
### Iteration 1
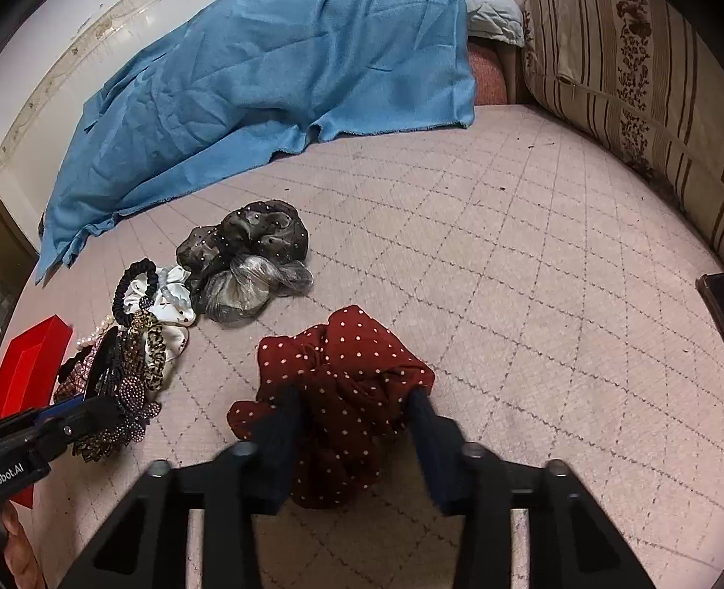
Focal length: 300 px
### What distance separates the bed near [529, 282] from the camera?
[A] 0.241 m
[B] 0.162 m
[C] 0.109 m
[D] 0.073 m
[B]


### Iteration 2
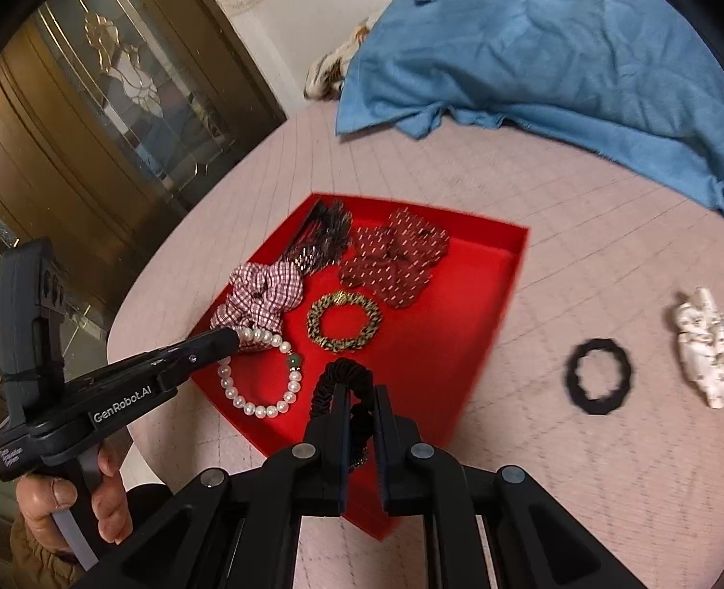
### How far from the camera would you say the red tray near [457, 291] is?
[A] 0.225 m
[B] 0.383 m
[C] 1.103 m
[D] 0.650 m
[A]


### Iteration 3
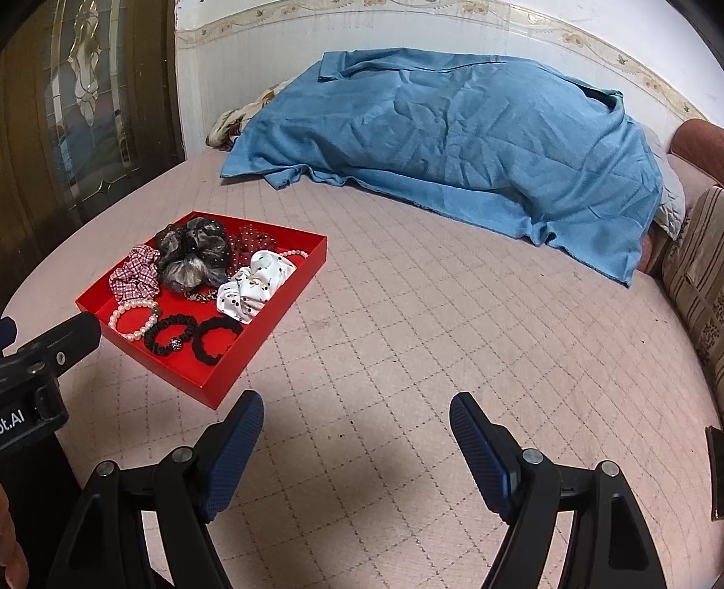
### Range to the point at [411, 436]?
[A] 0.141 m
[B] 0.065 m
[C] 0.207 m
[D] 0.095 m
[C]

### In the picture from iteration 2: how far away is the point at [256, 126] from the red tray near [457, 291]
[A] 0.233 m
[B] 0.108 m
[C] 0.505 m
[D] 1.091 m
[D]

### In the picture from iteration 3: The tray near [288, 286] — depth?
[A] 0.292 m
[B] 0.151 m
[A]

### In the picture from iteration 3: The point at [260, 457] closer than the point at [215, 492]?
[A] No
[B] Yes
[A]

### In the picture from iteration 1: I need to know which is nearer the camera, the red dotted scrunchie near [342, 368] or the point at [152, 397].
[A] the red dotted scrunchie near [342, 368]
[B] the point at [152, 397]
[A]

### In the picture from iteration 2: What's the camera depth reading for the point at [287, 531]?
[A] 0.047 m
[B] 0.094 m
[A]

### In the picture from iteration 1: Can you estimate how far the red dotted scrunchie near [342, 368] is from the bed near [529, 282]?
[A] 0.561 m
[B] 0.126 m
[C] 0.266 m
[B]

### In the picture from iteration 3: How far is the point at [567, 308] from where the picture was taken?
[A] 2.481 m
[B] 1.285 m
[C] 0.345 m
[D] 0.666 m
[C]

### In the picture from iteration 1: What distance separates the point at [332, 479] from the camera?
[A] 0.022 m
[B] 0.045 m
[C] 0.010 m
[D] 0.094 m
[D]

